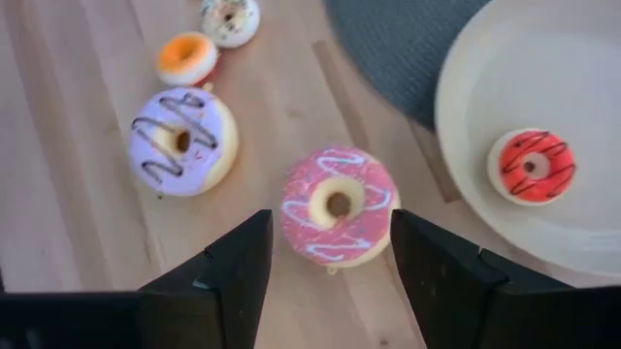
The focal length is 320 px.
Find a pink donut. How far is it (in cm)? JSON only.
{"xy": [338, 206], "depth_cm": 22.0}
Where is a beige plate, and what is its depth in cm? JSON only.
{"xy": [466, 97], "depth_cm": 21.9}
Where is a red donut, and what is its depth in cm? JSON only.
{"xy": [531, 166], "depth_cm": 19.9}
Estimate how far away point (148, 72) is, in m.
0.271
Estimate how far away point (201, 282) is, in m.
0.061
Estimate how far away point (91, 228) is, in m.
0.262
